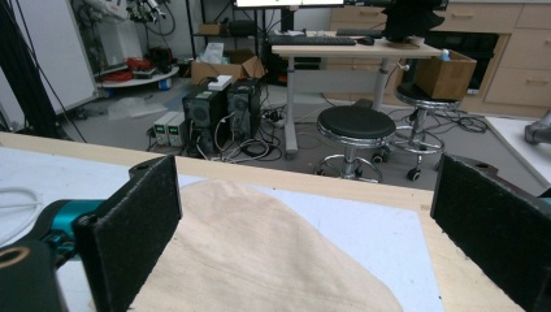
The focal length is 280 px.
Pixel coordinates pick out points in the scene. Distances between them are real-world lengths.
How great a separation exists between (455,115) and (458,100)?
1.193 m

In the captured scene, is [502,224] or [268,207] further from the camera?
[268,207]

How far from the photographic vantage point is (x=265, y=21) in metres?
2.976

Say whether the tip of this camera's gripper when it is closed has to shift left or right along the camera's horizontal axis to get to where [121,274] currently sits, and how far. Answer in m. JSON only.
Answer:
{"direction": "left", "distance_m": 0.043}

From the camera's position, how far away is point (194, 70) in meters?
2.593

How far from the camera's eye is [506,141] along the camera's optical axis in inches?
74.24

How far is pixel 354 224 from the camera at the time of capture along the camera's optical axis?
0.357m

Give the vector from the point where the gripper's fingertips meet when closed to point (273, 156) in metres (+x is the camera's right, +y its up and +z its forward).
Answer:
(-0.021, 0.000, 1.625)

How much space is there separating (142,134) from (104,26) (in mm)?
1333

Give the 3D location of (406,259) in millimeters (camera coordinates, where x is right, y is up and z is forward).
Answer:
(144, -115, 311)

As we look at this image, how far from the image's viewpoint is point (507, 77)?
2.180m

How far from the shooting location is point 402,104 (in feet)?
8.305

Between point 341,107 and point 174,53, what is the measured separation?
2628 mm

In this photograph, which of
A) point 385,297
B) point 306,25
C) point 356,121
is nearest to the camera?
point 385,297

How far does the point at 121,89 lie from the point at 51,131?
173.4 cm

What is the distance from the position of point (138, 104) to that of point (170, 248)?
252.7 centimetres

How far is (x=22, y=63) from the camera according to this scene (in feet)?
3.734

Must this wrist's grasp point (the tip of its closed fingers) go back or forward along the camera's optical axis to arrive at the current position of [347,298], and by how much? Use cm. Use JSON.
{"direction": "forward", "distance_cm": 10.9}

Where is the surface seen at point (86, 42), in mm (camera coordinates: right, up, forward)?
(-1706, 1022, 2527)

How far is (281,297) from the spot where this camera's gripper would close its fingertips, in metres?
0.159

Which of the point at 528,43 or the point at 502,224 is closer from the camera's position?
the point at 502,224

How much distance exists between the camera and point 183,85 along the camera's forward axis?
296.7 centimetres

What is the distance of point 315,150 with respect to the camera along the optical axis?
1817 mm

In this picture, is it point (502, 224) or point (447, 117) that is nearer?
point (502, 224)

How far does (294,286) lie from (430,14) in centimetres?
146.4

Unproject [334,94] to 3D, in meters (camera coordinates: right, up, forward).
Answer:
(0.537, 0.558, 2.572)

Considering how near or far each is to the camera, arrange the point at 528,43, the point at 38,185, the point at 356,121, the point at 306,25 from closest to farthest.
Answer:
the point at 38,185, the point at 356,121, the point at 528,43, the point at 306,25
